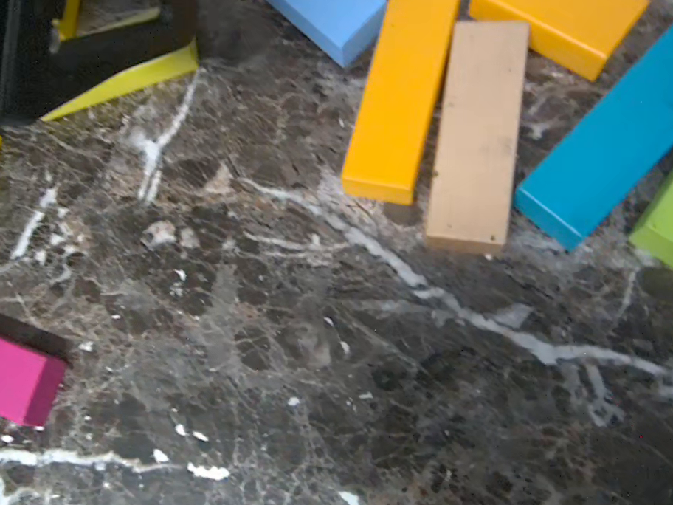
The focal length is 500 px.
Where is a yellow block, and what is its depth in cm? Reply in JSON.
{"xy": [410, 55], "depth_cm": 21.0}
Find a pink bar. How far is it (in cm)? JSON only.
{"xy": [7, 378], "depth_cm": 21.8}
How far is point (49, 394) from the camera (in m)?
0.222
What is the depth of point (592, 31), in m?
0.194
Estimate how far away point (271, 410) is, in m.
0.205
